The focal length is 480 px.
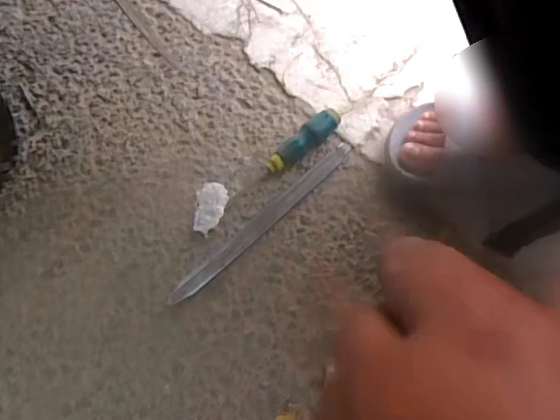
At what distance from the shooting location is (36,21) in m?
0.64

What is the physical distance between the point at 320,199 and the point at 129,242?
0.22 metres

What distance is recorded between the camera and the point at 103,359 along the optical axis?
1.645 ft

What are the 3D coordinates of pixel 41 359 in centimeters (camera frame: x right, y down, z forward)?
(-24.7, 15.5, 49.9)

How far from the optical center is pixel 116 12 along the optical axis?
639 mm

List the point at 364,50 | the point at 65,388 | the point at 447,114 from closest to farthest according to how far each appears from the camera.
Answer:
the point at 65,388 → the point at 447,114 → the point at 364,50

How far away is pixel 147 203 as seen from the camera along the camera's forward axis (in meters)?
0.55

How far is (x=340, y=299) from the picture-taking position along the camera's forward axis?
1.710ft

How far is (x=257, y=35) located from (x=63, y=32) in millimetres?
254

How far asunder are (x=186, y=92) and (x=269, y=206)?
18.4 centimetres

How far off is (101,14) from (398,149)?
42.8 centimetres

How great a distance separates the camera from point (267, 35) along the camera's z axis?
0.63 m

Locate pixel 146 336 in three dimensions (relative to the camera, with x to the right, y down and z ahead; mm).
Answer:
(-141, 134, 508)

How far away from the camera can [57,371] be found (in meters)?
0.50

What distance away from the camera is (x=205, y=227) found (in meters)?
0.54

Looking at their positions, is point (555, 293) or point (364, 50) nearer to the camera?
point (555, 293)

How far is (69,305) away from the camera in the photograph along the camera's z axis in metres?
0.52

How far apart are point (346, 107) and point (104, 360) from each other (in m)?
0.40

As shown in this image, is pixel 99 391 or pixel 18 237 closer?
pixel 99 391

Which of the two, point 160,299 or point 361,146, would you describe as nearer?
point 160,299

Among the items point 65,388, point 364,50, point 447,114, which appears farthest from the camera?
point 364,50

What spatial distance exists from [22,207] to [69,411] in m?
0.23

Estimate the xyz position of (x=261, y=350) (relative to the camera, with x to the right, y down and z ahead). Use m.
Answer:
(-0.020, 0.148, 0.506)
